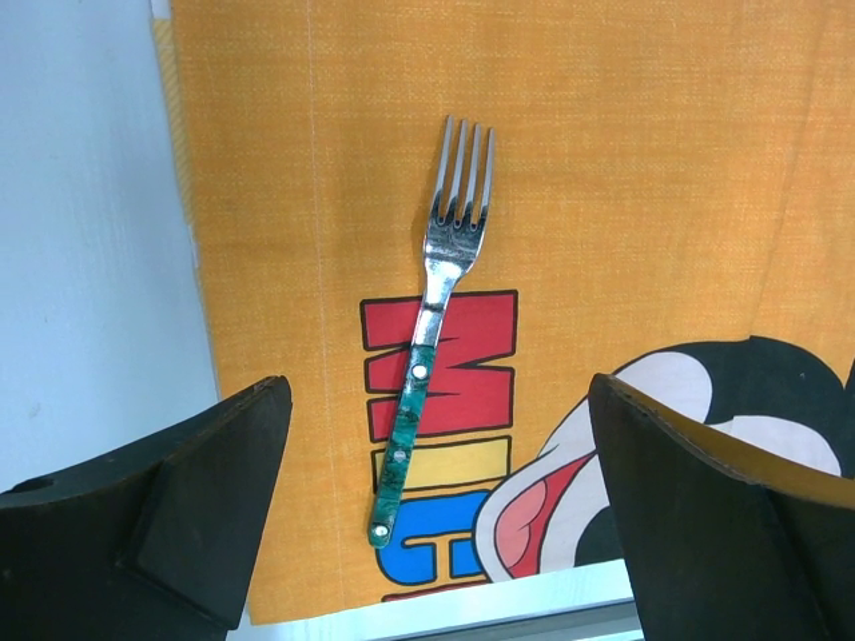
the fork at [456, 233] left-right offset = Right: 0.7 centimeters
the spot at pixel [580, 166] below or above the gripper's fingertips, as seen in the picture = Above
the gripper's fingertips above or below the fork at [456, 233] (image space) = Below
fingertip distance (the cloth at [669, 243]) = 17.0 centimeters
